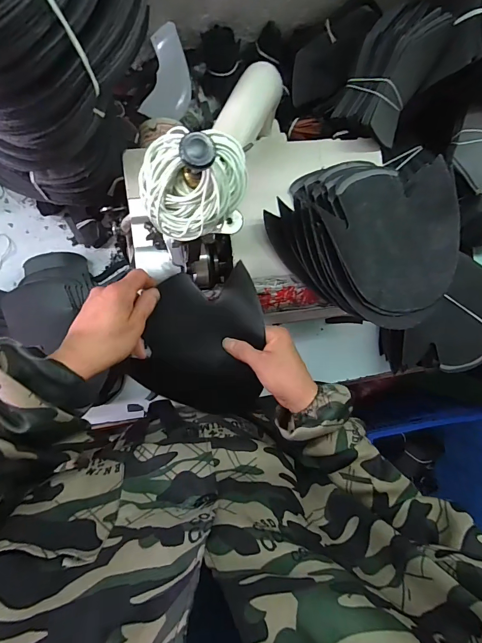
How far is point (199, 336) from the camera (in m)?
0.421
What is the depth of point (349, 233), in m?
0.408
